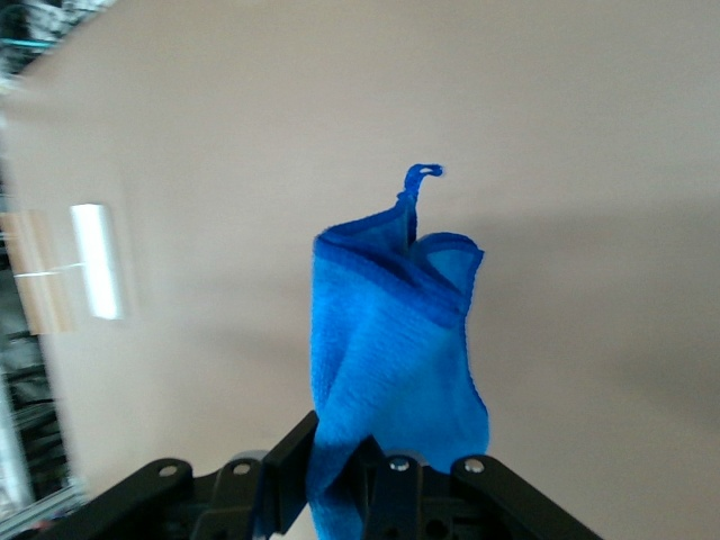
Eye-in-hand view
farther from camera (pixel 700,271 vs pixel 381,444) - pixel 700,271
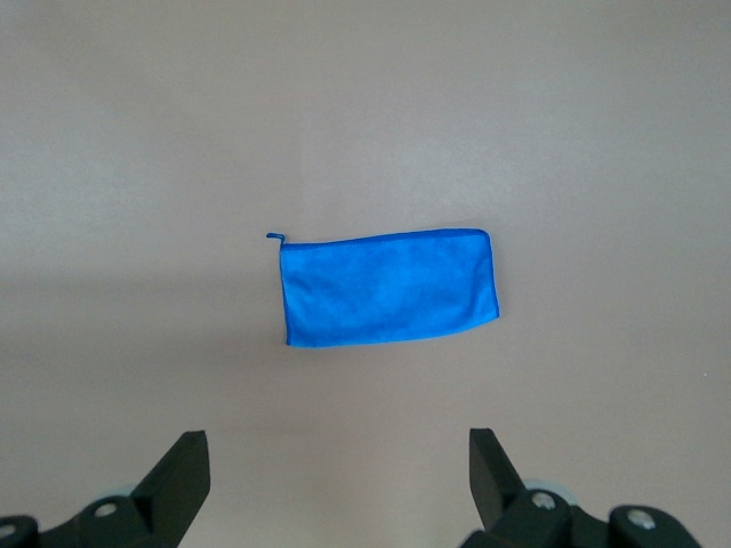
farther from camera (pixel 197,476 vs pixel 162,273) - pixel 162,273
